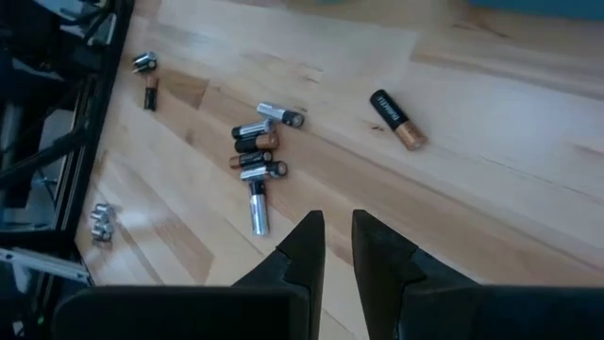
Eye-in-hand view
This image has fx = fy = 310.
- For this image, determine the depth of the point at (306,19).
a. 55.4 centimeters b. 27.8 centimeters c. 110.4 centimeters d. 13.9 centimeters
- b
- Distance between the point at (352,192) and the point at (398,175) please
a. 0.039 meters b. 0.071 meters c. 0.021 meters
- a
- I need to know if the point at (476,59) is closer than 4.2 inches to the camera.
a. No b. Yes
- a
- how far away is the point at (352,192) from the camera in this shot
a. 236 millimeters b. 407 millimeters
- a
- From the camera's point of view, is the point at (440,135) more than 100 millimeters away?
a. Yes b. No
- a
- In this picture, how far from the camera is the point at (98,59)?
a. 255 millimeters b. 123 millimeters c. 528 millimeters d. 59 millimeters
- c
